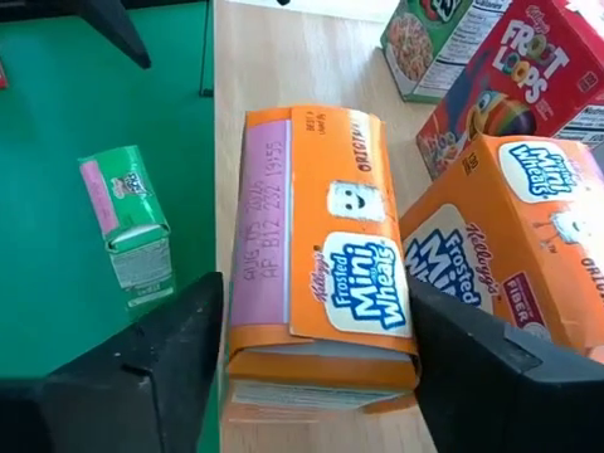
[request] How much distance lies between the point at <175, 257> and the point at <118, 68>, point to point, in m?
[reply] roughly 0.252 m
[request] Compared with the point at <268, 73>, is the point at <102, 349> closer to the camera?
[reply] yes
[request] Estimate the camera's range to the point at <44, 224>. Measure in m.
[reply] roughly 0.347 m
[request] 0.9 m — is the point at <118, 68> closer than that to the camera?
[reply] yes
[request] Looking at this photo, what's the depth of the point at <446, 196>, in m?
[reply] roughly 0.147 m
